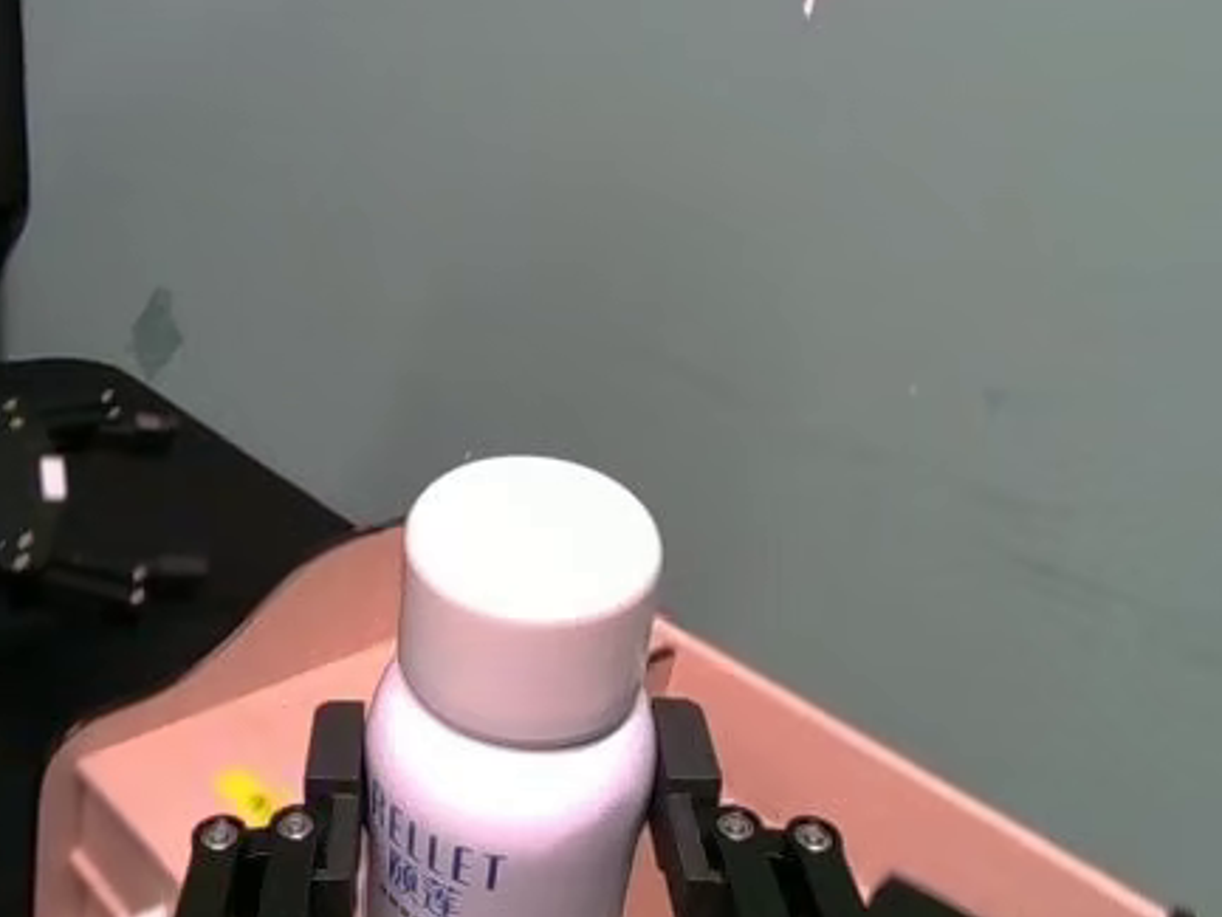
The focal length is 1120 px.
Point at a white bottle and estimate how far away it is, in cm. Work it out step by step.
Position in the image: (509, 715)
Endpoints: (368, 719), (650, 727)
Size in pixels = sqrt((650 - 368)^2 + (727 - 719)^2) = 282 px
True size ≈ 3.7 cm
Depth = focal length * true size / size in pixels = 1120 * 3.7 / 282 = 14.7 cm
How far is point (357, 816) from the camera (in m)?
0.143
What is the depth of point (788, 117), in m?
0.500
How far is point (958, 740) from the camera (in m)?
0.484
